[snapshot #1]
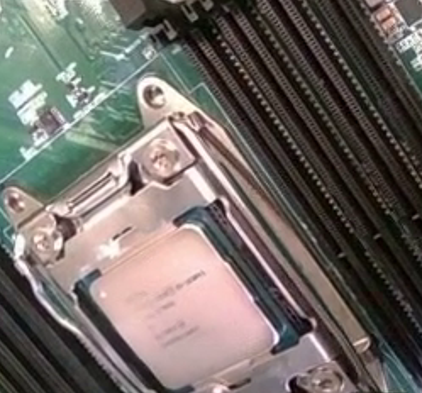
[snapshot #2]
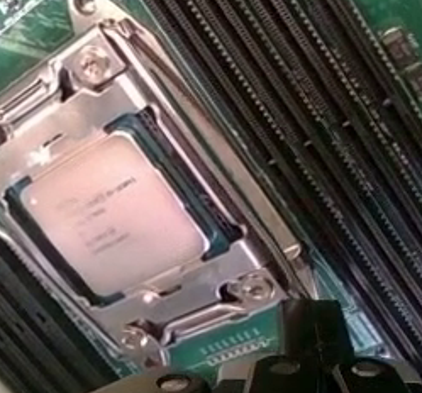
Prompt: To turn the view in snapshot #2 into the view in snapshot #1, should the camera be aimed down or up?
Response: Up

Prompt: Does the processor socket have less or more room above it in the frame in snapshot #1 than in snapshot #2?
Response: More

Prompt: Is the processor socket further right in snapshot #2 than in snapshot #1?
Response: No

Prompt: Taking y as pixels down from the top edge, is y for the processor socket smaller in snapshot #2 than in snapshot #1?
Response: Yes

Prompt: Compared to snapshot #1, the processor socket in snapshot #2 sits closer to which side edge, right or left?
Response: Left

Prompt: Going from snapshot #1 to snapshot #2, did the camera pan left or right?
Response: Right

